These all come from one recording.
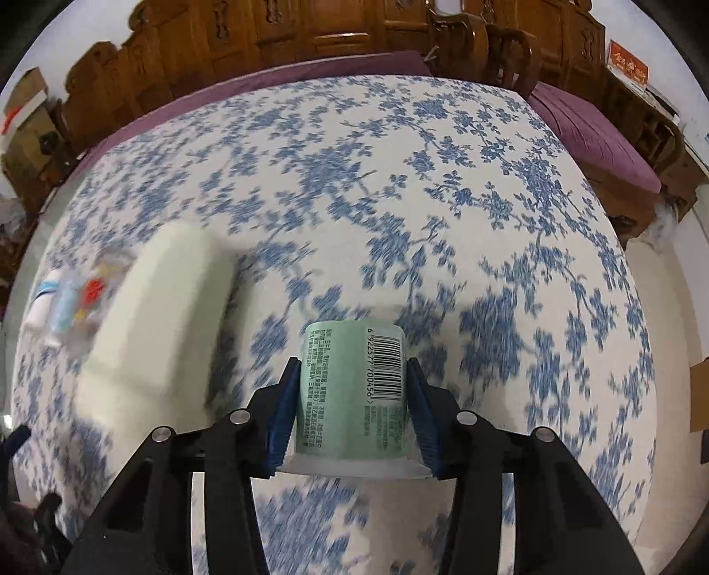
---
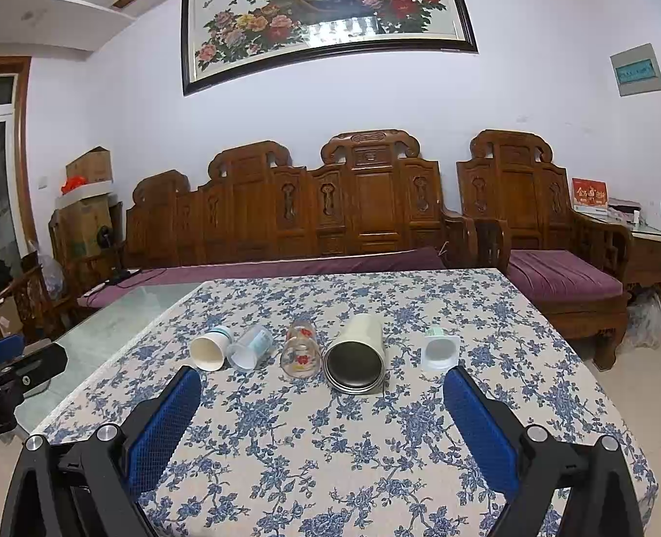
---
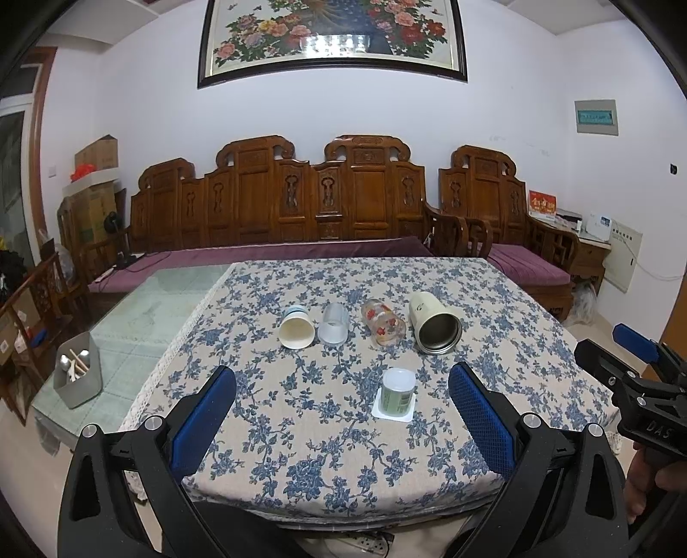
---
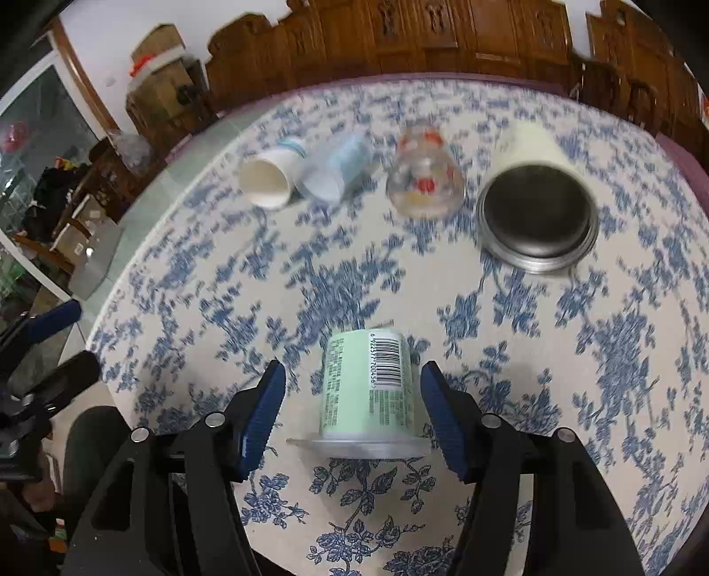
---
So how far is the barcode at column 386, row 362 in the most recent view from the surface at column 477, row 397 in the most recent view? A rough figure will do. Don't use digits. seven centimetres
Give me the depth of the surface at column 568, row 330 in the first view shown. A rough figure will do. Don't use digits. sixteen centimetres
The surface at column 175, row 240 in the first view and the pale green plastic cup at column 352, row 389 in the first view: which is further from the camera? the surface at column 175, row 240 in the first view
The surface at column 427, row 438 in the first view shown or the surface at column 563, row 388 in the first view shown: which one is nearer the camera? the surface at column 427, row 438 in the first view shown
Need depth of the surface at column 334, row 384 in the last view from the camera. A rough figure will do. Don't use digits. twelve centimetres
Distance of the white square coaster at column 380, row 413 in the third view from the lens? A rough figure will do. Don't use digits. thirty-seven centimetres
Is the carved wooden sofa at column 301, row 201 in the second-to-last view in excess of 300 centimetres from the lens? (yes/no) no
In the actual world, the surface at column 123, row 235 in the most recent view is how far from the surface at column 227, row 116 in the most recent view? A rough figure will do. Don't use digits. one hundred twenty-six centimetres
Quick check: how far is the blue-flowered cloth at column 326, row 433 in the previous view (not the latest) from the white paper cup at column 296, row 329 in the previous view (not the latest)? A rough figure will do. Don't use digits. twenty-two centimetres
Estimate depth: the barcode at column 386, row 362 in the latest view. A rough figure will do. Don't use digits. thirteen centimetres
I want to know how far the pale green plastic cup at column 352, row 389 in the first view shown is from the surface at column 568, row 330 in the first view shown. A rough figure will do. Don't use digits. eighteen centimetres
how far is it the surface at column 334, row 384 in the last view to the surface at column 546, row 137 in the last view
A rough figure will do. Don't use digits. twenty-four centimetres
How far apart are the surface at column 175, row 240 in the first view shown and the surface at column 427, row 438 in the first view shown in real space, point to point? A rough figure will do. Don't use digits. seventeen centimetres
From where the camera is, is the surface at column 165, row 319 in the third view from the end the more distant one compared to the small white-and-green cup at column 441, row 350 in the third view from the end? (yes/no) yes
